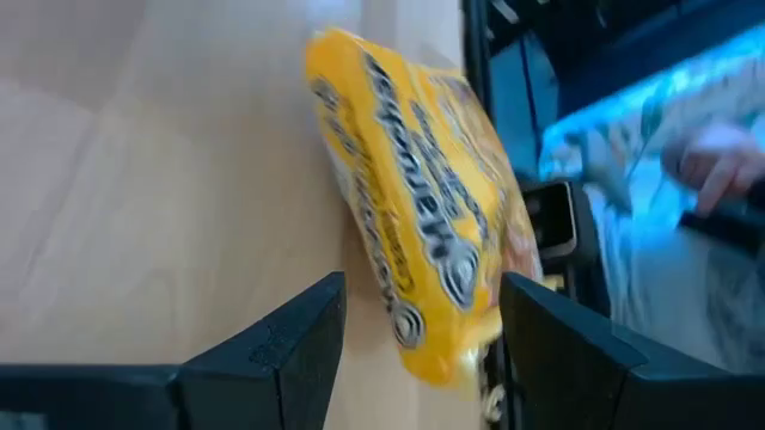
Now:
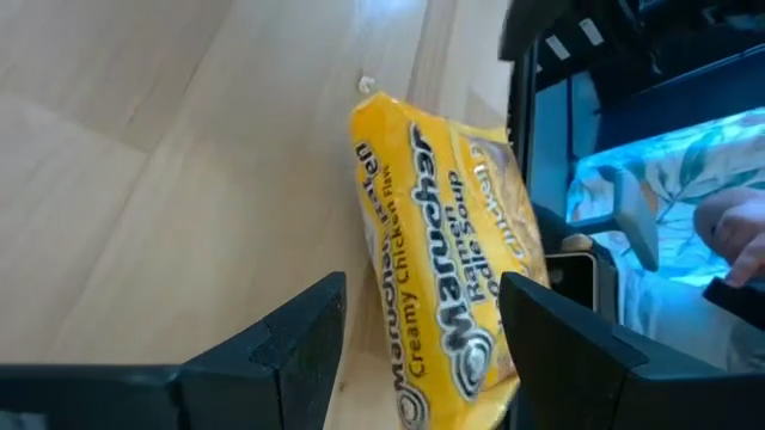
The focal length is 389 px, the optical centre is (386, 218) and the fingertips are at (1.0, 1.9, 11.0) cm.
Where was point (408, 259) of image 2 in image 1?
[380, 179]
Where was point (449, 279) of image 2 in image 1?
[426, 198]
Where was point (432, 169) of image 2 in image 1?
[392, 95]
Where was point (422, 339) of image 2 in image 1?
[406, 252]
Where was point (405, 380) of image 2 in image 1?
[396, 298]
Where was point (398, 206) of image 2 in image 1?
[364, 130]
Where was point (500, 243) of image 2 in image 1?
[473, 167]
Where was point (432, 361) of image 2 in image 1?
[418, 272]
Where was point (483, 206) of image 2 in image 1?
[449, 133]
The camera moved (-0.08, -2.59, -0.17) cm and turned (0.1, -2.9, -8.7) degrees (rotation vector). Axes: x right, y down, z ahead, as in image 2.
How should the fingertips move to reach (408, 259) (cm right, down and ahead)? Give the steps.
Match in image 1: (380, 179)
Lens distortion: small
With the camera's turn undone = (380, 179) rotated by (-0.1, 2.9, 8.7) degrees = (406, 181)
Shift in y = 181 − 259 = -78 px
Pixels from centre = 181 − 218 = -37 px
Depth = (focal length × move down − pixels from centre × move ahead) ÷ shift = (389 × (-2.59) − (-37) × (-0.17)) ÷ (-78) = (-1007.51 − 6.29) ÷ (-78) = -1013.8 ÷ (-78) = 13.0 cm
Right of the camera = (x − centre x) × depth ÷ focal length = (408 − 386) × 13.0 ÷ 389 = 0.7 cm
Down from the camera = (y − centre y) × depth ÷ focal length = (259 − 218) × 13.0 ÷ 389 = 1.4 cm
From the fingertips = (right, down, depth) − fingertips = (0.7, 1.4, 13.0) − (1.0, 1.9, 11.0) = (-0.3, -0.5, 2.0) cm
Between the fingers? no
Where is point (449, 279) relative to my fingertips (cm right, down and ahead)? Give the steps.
Match in image 1: (426, 198)
Lens distortion: small
With the camera's turn undone = (426, 198) rotated by (-0.1, 2.9, 8.7) degrees = (448, 206)
Shift in y = 206 − 279 = -73 px
Pixels from centre = 206 − 218 = -12 px
Depth = (focal length × move down − pixels from centre × move ahead) ÷ shift = (389 × (-2.59) − (-12) × (-0.17)) ÷ (-73) = (-1007.51 − 2.04) ÷ (-73) = -1009.55 ÷ (-73) = 13.8 cm
Right of the camera = (x − centre x) × depth ÷ focal length = (449 − 386) × 13.8 ÷ 389 = 2.2 cm
Down from the camera = (y − centre y) × depth ÷ focal length = (279 − 218) × 13.8 ÷ 389 = 2.2 cm
From the fingertips = (right, down, depth) − fingertips = (2.2, 2.2, 13.8) − (1.0, 1.9, 11.0) = (1.2, 0.3, 2.8) cm
Between the fingers? no
